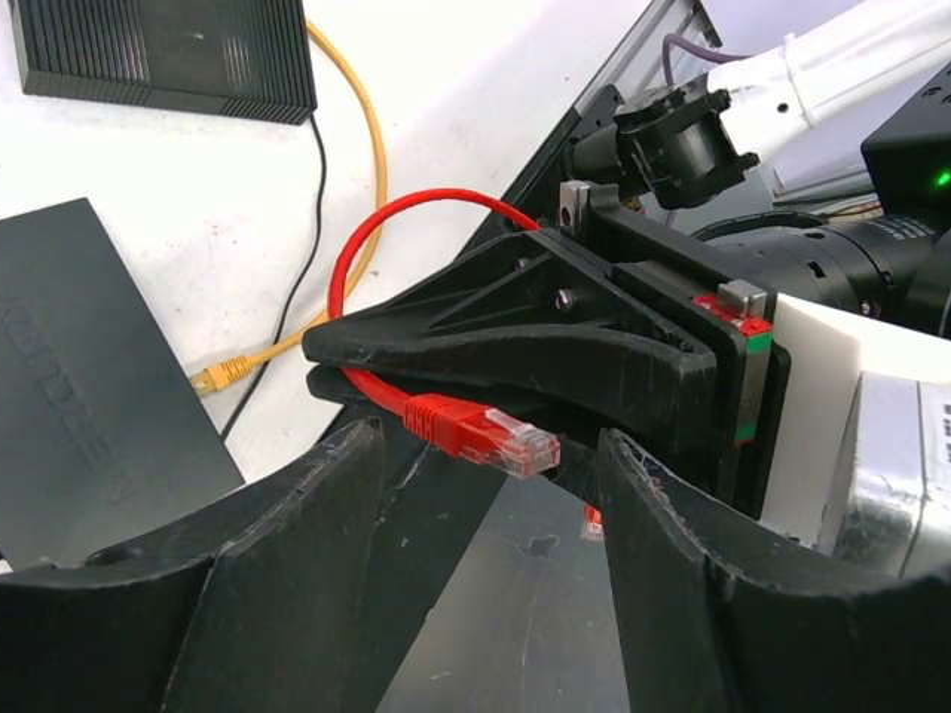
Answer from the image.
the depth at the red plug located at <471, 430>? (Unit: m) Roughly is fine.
0.14 meters
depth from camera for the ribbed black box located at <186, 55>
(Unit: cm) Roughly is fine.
33 centimeters
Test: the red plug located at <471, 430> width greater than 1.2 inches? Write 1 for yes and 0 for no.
0
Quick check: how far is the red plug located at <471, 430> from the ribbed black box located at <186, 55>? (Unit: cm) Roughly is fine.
30 centimeters
